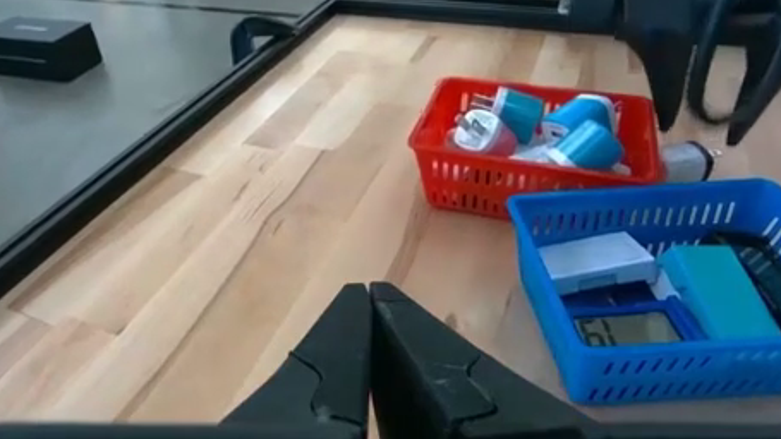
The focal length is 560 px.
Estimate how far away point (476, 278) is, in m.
0.347
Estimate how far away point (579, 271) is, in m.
0.299
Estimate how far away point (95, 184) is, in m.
0.438
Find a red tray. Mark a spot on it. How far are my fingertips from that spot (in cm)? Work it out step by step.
Where the fingertips would meet: at (369, 304), depth ≈ 11.0 cm
Red tray: at (471, 182), depth ≈ 37.5 cm
Forward = object depth − fingertip depth = 37.5 − 11.0 = 26.5 cm
Right of the fingertips ≈ 9.4 cm
Down from the fingertips ≈ -3.6 cm
Straight-line distance = √(forward² + right² + down²) = √(26.5² + 9.4² + (-3.6)²) = 28.3 cm
